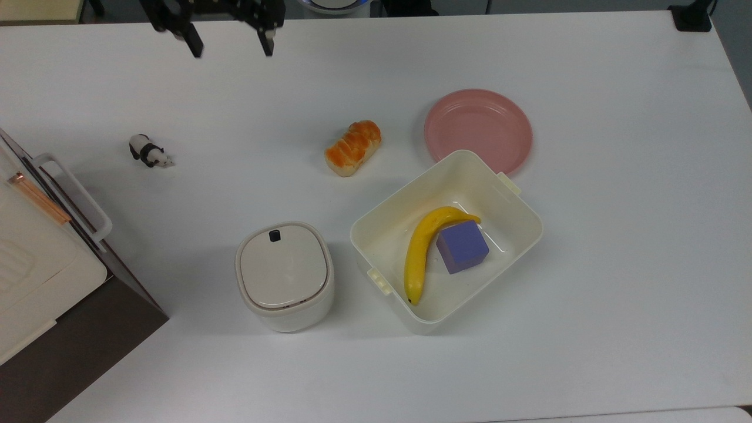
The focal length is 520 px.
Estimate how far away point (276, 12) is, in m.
0.549
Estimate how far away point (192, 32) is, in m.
0.598
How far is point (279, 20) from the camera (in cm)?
55.8
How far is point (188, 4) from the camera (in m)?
0.535
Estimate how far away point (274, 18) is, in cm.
55.6
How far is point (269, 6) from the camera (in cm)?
54.1
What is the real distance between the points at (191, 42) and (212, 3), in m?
0.079
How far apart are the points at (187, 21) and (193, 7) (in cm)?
2.6
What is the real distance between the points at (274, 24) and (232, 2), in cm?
4.6
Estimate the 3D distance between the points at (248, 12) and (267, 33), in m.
0.033
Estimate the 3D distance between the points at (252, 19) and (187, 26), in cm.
8.5
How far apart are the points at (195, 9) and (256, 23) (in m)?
0.063
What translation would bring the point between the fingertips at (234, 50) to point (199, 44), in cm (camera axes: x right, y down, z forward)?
-3.9, -0.6, -0.5
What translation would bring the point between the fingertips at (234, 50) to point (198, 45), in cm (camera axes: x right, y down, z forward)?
-4.0, -0.5, -0.5
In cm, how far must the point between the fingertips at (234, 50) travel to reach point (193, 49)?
4.5
